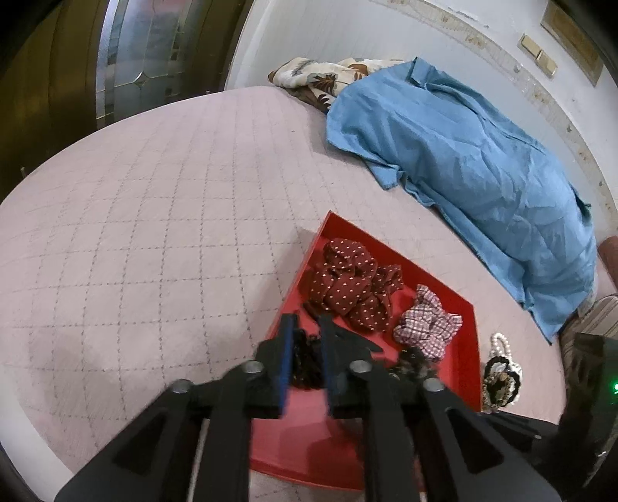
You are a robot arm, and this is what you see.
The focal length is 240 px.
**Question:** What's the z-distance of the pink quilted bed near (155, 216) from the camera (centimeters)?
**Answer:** Around 19.9 cm.

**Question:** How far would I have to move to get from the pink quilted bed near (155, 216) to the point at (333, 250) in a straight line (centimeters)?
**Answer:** Looks like 18.0 cm.

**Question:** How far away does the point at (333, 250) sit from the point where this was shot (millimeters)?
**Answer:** The camera is 217 mm from the point at (333, 250).

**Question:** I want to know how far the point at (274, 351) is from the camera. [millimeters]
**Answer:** Close to 87 mm.

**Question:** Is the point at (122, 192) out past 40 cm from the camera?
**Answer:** No

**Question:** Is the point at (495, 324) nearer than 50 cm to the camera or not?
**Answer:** Yes

